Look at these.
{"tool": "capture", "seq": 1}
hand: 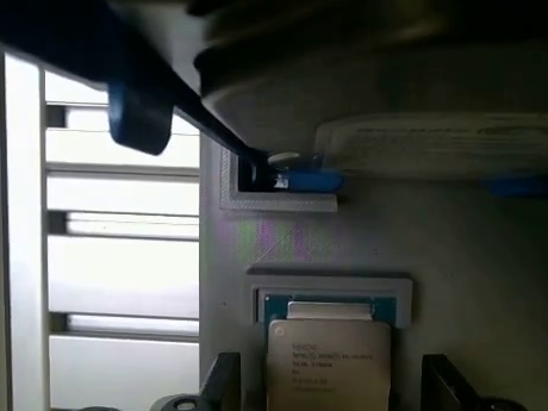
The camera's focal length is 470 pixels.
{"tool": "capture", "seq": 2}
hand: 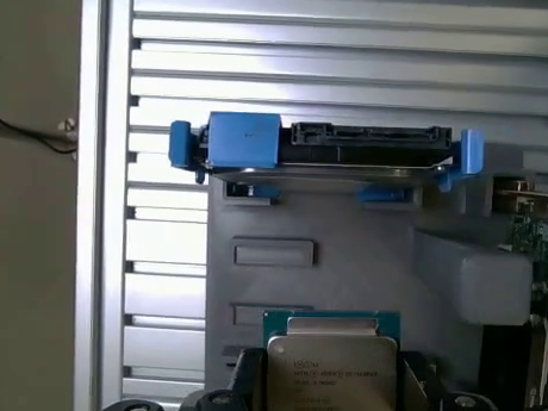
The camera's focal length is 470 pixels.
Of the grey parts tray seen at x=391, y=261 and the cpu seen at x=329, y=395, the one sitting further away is the grey parts tray.
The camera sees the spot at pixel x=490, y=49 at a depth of 12.4 inches.
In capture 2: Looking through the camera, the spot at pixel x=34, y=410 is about 46.2 inches away.
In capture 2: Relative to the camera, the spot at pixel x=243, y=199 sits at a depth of 11.5 inches.
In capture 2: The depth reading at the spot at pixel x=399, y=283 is 12.4 inches.
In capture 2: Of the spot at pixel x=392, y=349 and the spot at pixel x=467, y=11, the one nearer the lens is the spot at pixel x=392, y=349.
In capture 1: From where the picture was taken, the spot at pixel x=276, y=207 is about 5.1 inches away.
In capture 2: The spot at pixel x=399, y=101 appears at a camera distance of 12.7 inches.
